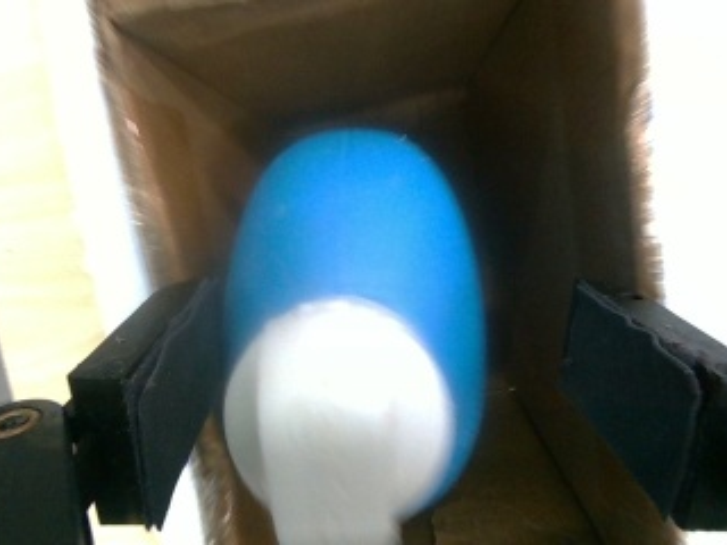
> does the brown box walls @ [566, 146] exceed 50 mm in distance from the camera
Yes
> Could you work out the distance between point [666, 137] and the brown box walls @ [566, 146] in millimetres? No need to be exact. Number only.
162
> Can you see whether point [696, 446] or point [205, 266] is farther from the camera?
point [205, 266]
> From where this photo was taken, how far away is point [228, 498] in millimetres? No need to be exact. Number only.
115
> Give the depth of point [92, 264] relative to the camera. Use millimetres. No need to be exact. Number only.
276
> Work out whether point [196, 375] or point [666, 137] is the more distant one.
point [666, 137]
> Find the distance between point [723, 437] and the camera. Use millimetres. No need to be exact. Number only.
65
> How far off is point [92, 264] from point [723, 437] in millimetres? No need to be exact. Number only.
293
